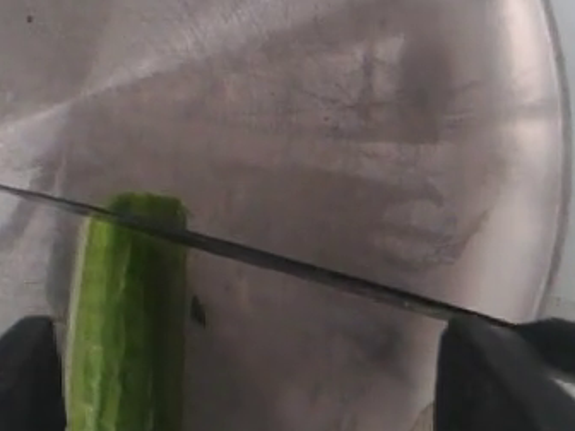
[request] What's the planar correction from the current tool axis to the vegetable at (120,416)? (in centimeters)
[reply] Go 2.5 cm left and 3.5 cm down.
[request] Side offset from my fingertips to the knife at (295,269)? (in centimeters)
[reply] That's 1.2 cm right.
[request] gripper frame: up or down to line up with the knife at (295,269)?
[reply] Move the gripper down.
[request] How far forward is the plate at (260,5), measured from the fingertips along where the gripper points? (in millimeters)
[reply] It's 116 mm.
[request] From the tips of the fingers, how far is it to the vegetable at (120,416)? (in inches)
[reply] Close to 2.2 in.
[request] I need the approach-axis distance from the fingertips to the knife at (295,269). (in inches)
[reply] Around 3.3 in forward.
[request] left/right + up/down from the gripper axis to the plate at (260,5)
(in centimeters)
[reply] Move 0.4 cm right and 3.1 cm up.
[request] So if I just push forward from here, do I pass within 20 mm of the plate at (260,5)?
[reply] No.
